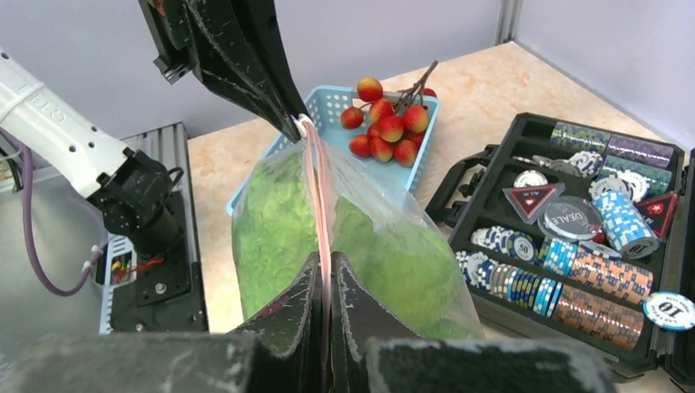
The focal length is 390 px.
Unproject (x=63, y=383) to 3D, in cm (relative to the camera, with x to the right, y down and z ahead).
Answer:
(-2.3, 1.5, 3.0)

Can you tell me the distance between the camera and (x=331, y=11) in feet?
2.438

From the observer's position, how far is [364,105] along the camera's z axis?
0.655m

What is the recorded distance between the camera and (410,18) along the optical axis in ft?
2.651

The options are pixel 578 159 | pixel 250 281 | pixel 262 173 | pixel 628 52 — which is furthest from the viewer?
pixel 628 52

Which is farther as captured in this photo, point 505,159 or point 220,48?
point 505,159

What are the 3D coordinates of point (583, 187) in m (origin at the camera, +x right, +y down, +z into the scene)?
(0.288, -0.010, 0.481)

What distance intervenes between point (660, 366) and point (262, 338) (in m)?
0.470

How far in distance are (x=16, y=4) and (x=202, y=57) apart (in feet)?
1.814

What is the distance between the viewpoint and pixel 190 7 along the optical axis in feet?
0.635

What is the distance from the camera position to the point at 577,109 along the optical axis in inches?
26.46

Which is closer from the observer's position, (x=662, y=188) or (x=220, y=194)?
(x=662, y=188)

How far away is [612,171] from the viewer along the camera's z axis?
0.473 m

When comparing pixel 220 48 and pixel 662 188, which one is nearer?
pixel 220 48

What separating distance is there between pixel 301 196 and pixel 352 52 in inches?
27.00

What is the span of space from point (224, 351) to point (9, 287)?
2.293 feet

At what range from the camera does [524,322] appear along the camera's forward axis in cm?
38.3

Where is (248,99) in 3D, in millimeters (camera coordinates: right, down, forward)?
(-70, -68, 274)

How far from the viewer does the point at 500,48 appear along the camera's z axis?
0.837 metres

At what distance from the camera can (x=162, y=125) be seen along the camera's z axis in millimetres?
773

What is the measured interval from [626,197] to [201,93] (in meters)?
0.703

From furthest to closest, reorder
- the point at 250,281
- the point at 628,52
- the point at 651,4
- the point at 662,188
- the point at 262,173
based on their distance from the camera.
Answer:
the point at 628,52 → the point at 651,4 → the point at 662,188 → the point at 262,173 → the point at 250,281

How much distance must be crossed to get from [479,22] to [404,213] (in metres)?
0.790
